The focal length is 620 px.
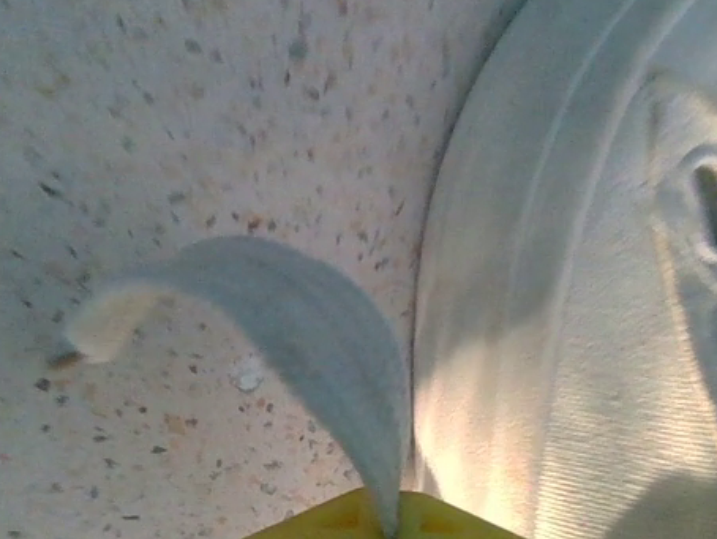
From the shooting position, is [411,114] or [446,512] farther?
[411,114]

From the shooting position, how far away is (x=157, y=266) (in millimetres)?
127

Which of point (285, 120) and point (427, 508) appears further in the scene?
point (285, 120)

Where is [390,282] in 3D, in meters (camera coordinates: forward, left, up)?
(0.149, -0.008, -0.003)

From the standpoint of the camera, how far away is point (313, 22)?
5.44 inches

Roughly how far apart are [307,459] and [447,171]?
3.01 inches

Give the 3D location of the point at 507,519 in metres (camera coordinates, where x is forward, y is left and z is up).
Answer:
(0.125, -0.031, -0.052)

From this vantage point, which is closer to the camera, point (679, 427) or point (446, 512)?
point (446, 512)

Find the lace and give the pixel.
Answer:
(304, 320)

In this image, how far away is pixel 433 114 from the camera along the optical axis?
0.15 m

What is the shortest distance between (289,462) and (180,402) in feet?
0.10

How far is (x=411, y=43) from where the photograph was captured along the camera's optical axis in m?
0.15

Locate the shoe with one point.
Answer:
(586, 399)

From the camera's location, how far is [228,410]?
13.5cm

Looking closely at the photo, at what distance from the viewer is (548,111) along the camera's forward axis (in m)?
0.13

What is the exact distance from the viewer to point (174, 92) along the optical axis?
128 mm

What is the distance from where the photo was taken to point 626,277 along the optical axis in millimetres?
122

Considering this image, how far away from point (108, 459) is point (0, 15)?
0.285 ft

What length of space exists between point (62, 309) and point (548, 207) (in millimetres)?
99
